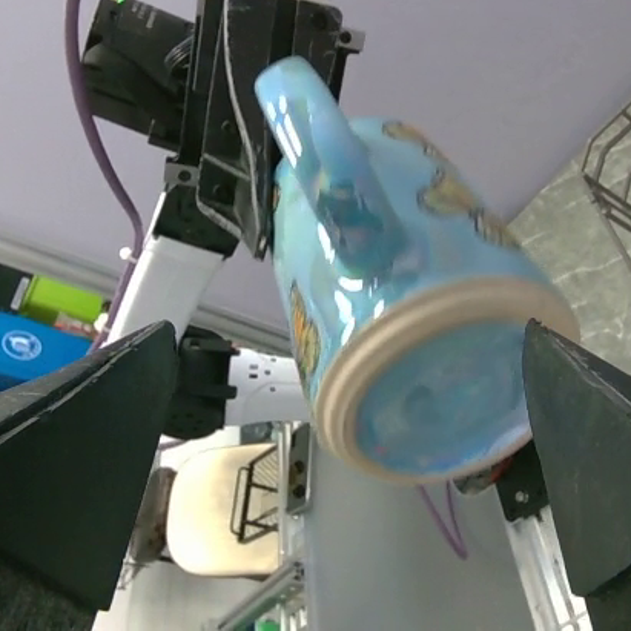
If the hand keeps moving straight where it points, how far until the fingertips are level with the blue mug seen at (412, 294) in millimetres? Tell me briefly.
I'd say 11 millimetres.

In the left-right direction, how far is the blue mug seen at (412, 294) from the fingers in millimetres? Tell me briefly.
About 17 millimetres to the right.

